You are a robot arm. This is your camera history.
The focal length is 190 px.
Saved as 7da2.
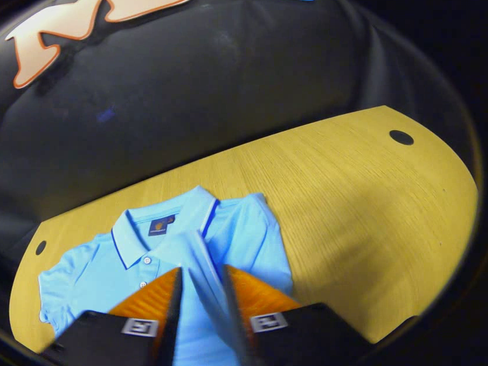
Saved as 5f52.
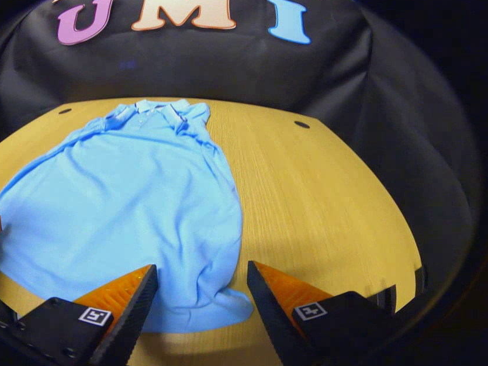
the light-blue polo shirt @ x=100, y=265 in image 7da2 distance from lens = 7 inches
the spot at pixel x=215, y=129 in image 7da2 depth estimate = 12 inches
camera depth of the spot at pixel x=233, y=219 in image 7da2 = 8 inches
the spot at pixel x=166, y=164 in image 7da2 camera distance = 13 inches
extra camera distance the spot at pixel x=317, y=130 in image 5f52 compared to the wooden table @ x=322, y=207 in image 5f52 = 12 inches
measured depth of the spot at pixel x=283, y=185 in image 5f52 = 12 inches
